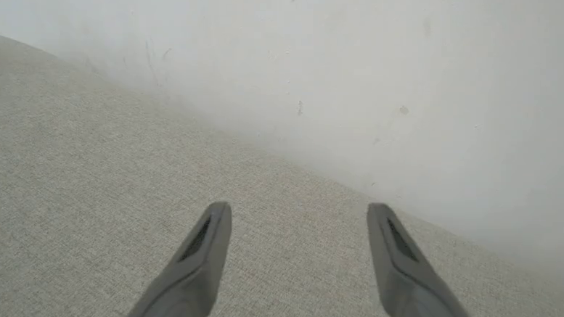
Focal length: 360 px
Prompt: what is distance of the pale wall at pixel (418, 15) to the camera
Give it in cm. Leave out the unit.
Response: 33.3

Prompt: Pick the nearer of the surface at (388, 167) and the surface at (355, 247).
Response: surface at (355, 247)

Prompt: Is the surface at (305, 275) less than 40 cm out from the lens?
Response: yes

